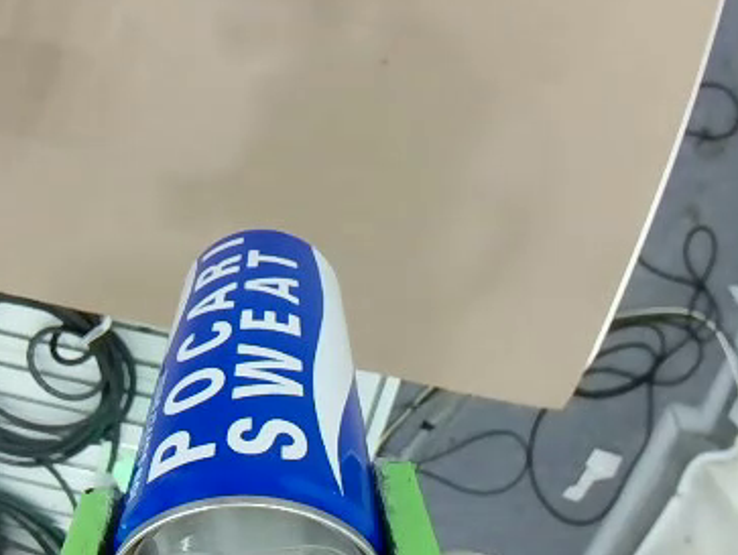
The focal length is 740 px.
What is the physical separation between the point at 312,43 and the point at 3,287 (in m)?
0.231

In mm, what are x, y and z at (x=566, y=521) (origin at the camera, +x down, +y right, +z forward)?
(593, 493, 1711)

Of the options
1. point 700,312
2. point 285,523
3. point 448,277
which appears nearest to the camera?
point 285,523

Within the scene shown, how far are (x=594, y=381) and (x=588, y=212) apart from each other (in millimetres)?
1226

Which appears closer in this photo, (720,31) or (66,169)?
(66,169)

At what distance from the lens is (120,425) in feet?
1.974

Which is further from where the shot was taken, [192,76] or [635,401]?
[635,401]

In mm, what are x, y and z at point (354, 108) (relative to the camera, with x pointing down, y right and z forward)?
(-93, -7, 399)

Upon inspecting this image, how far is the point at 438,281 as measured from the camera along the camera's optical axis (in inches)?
17.43

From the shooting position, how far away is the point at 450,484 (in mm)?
1625

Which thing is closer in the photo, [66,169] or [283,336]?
[283,336]

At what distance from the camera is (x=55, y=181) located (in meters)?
0.390

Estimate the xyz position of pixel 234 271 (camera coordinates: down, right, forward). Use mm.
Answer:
(-2, -35, 191)

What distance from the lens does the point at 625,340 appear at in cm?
155.7

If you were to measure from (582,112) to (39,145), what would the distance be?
12.26 inches

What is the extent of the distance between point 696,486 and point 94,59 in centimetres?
162.0

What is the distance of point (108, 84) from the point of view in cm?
37.5

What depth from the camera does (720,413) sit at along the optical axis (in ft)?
5.324

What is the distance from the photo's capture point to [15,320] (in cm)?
55.3

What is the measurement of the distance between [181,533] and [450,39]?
0.338 m

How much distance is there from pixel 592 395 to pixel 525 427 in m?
0.168

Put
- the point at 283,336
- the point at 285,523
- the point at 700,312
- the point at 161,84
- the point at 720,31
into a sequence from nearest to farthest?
1. the point at 285,523
2. the point at 283,336
3. the point at 161,84
4. the point at 720,31
5. the point at 700,312

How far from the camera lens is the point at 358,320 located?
0.444 meters
